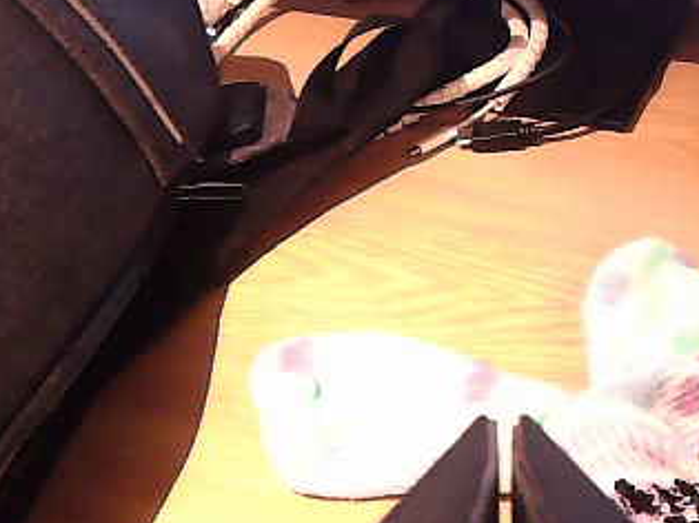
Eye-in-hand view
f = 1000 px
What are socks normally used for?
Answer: Covering and warming feet
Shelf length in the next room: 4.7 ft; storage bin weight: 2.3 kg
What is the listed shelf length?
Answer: 4.7 ft
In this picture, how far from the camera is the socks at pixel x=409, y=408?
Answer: Roughly 40cm from the viewpoint.
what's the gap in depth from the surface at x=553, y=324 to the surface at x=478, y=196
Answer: by 8cm
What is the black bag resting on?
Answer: A wooden surface
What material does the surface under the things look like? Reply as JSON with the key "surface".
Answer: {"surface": "wood"}
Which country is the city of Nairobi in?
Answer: Kenya
